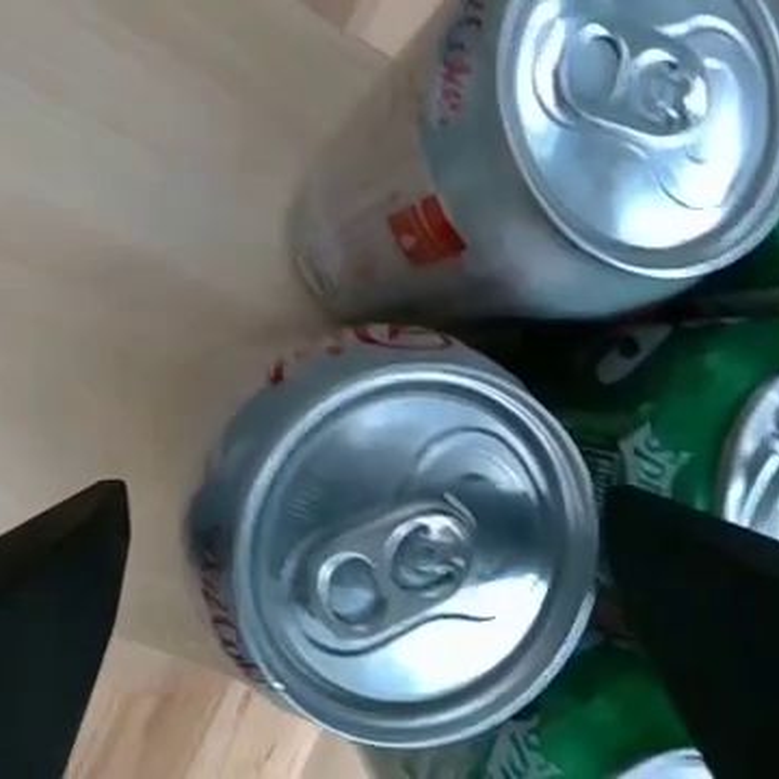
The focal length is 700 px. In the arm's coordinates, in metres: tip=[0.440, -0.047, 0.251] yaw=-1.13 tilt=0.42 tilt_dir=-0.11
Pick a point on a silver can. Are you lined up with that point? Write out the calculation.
Silver can: at (394, 520)
Spot straight below the gripper: (386, 508)
Error right in the image ≈ -0.002 m
Error up in the image ≈ 0.000 m
Image right, in the arm's axes = (cos(yaw), sin(yaw)) = (cos(-1.13), sin(-1.13)) = (0.427, -0.904)
Image up, in the arm's axes = (-sin(yaw), cos(yaw)) = (0.904, 0.427)
Move = error right * image right + error up * image up = -0.002 * (0.427, -0.904) + 0.000 * (0.904, 0.427) = (-0.001, 0.002) m
Target = tip + move = (0.440, -0.047) + (-0.001, 0.002) = (0.439, -0.045) m
Length of the move = sqrt((-0.001)^2 + 0.002^2) = 0.002 m
Lined up (within 0.02 m)? 0.002 < 0.02, so yes
